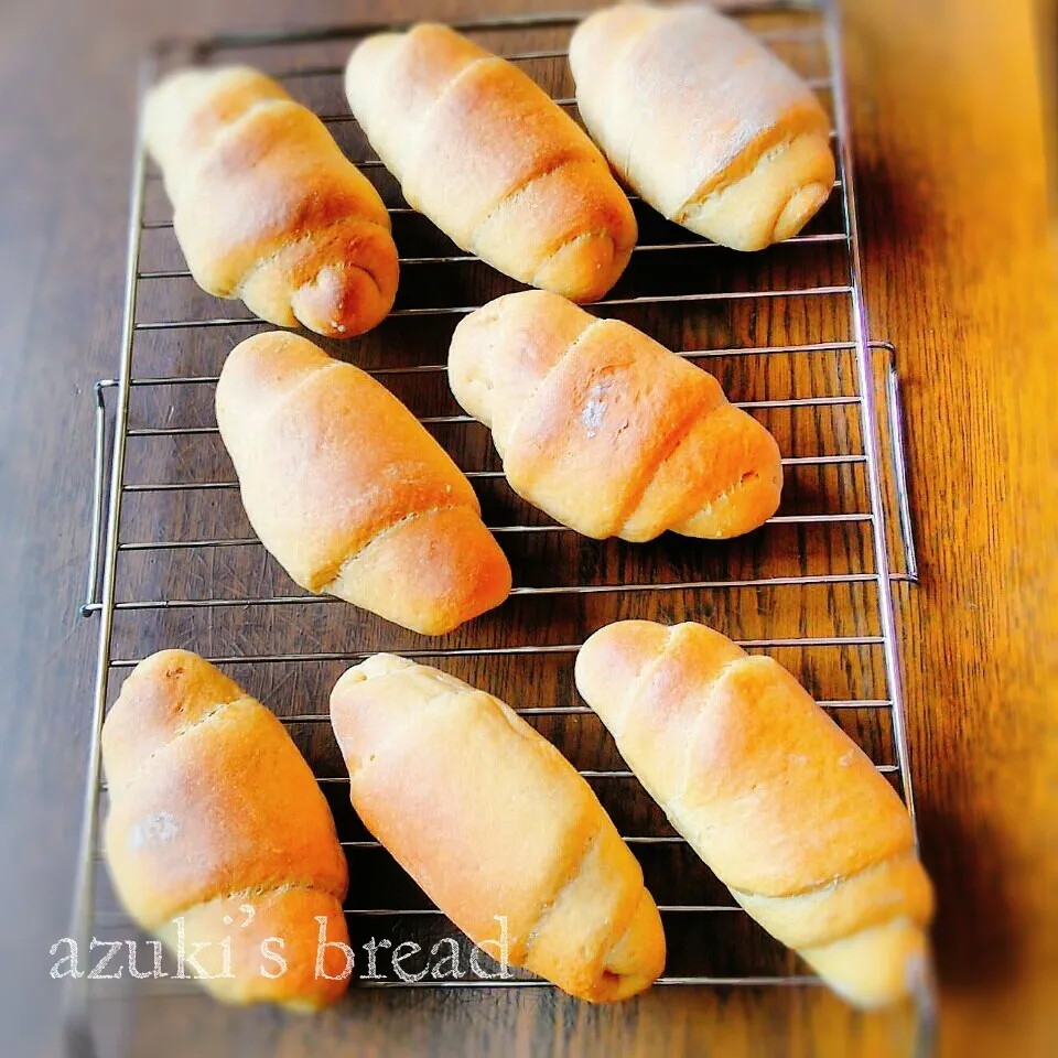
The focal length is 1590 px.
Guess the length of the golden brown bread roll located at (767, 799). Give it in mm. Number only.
130
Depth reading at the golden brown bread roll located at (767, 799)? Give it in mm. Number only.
437
